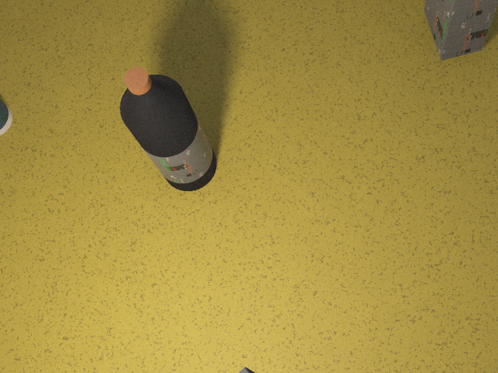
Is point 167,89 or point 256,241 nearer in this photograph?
point 167,89

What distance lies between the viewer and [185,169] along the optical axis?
1087mm

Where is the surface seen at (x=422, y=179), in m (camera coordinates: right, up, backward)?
(0.262, 0.010, -1.132)

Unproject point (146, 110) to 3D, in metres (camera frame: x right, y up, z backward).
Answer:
(-0.127, 0.094, -0.929)

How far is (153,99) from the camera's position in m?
0.922

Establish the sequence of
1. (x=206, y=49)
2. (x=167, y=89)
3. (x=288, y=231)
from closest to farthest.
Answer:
(x=167, y=89) < (x=288, y=231) < (x=206, y=49)

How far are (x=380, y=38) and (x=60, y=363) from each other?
0.714 meters

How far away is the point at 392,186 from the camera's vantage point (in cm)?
113.5

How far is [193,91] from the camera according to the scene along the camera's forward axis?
123.0 centimetres

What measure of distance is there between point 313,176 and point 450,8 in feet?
1.042

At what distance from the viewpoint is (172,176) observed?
1109 mm

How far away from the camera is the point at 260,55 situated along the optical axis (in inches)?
48.59

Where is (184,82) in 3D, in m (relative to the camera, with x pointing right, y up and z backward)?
(-0.106, 0.172, -1.237)

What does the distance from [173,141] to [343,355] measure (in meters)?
0.389

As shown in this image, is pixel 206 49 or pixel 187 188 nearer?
pixel 187 188

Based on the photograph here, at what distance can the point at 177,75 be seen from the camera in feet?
4.078

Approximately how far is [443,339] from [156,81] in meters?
0.537

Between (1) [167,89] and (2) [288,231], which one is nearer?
(1) [167,89]

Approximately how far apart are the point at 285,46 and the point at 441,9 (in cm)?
25.9

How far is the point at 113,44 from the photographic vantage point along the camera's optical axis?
1.278 metres

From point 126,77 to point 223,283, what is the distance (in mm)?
373

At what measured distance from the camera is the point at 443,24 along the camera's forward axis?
3.671ft

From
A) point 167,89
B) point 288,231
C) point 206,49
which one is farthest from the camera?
point 206,49
